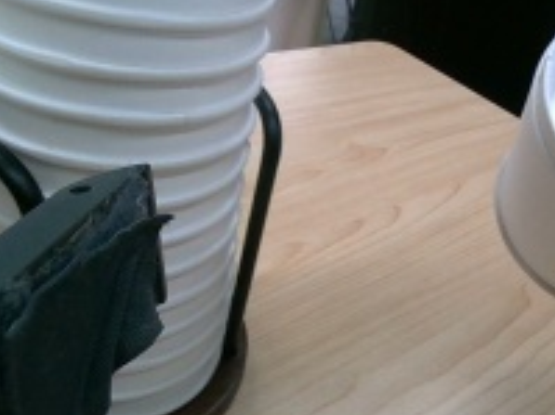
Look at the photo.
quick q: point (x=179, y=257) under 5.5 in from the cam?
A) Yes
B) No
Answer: B
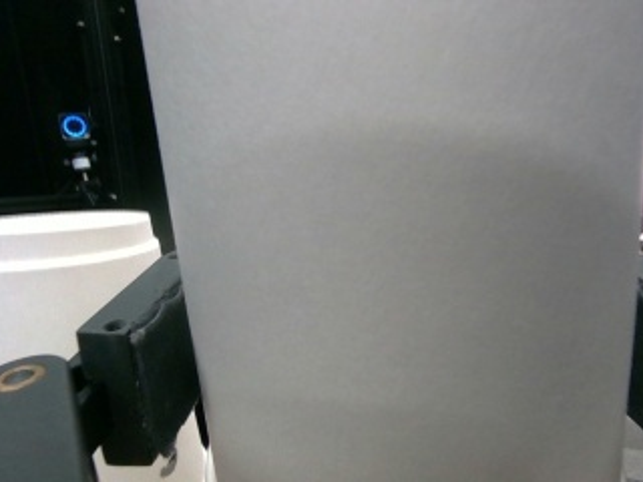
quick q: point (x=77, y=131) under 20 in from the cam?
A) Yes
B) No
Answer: B
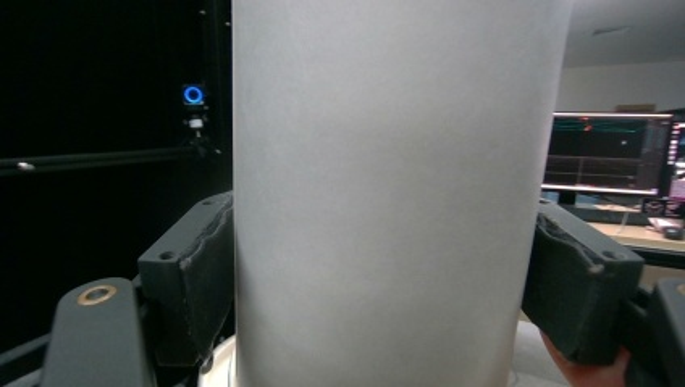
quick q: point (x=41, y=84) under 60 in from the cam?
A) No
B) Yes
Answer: B
